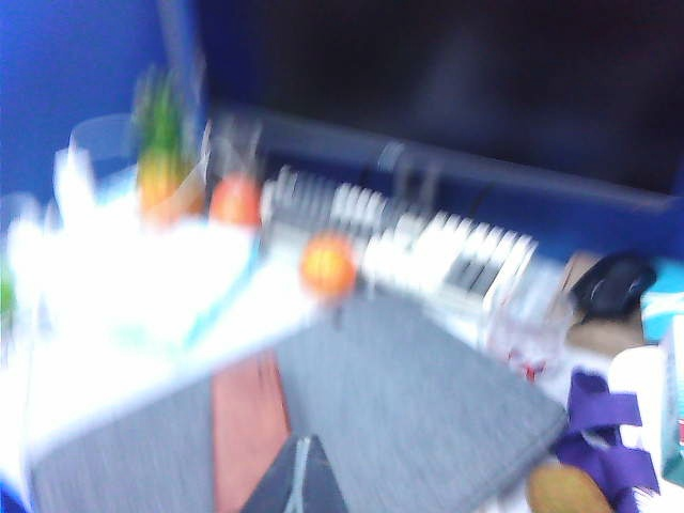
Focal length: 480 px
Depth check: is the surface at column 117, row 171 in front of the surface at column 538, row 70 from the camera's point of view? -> No
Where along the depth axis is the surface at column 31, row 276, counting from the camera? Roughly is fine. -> 699 millimetres
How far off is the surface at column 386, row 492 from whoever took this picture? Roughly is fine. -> 379 millimetres
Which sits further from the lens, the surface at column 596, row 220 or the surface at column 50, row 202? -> The surface at column 50, row 202
